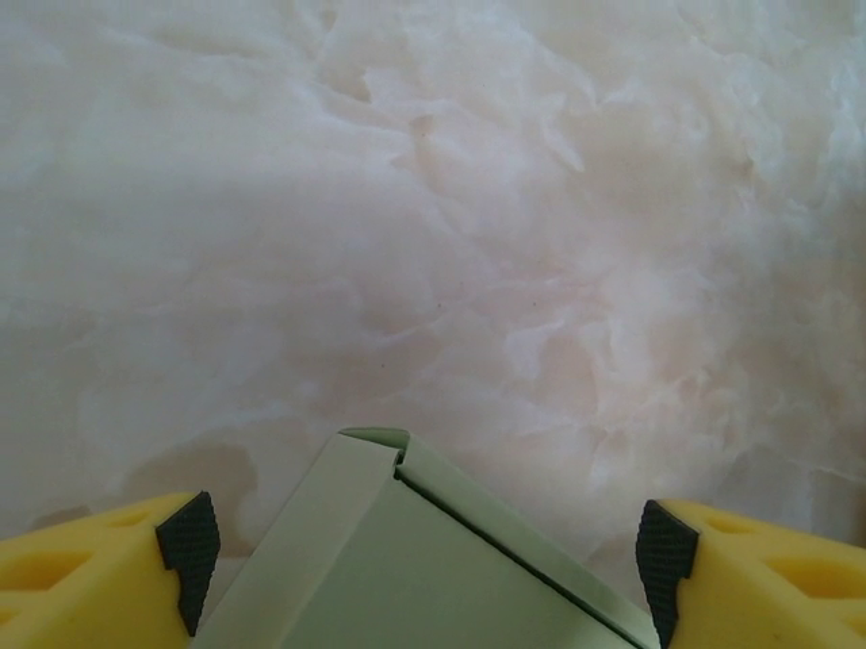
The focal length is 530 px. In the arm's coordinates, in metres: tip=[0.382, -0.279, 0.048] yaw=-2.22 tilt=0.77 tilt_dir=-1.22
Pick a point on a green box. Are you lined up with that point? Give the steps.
Green box: at (389, 550)
Going straight down, the gripper lands at: (428, 523)
Gap right in the image ≈ -0.008 m
Gap up in the image ≈ -0.003 m
Image right, in the arm's axes = (cos(yaw), sin(yaw)) = (cos(-2.22), sin(-2.22)) = (-0.605, -0.797)
Image up, in the arm's axes = (-sin(yaw), cos(yaw)) = (0.797, -0.605)
Move = gap right × image right + gap up × image up = -0.008 × (-0.605, -0.797) + (-0.003) × (0.797, -0.605) = (0.002, 0.008) m
Goal = tip + move = (0.382, -0.279) + (0.002, 0.008) = (0.384, -0.271) m
Distance to move = √(0.002² + 0.008²) = 0.008 m
Lined up (within 0.02 m)? 0.008 < 0.02, so yes
